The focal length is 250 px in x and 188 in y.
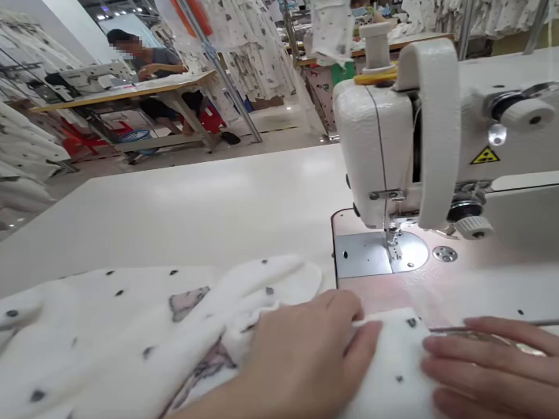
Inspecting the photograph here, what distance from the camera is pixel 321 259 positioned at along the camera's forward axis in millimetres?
283

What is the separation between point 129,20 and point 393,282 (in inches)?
164.50

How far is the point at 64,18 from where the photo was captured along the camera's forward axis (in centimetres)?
366.7

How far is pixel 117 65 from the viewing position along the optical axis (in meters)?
1.787

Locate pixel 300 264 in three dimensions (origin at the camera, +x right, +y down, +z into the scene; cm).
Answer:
(2.3, 7.4, 27.7)

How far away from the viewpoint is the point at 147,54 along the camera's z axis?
1.951 m

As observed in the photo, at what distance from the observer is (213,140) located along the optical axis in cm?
232.7

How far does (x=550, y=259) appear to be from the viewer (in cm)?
20.0

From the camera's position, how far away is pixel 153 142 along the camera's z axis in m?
2.097

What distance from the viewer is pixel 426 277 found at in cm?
23.1

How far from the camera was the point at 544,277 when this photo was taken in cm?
19.2

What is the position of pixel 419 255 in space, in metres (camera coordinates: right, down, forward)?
(0.144, 0.063, 0.250)

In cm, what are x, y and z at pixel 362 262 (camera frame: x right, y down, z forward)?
(8.8, 7.3, 26.6)

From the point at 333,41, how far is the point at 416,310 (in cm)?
96.6
